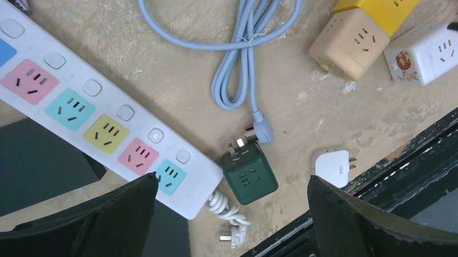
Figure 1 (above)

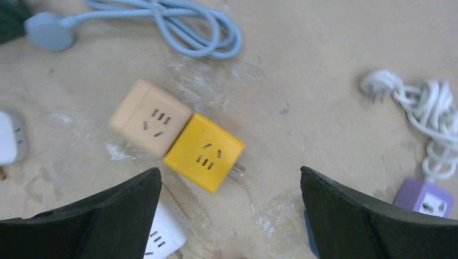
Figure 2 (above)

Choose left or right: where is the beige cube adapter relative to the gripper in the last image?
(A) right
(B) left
(B) left

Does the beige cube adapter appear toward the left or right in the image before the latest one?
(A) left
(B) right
(B) right

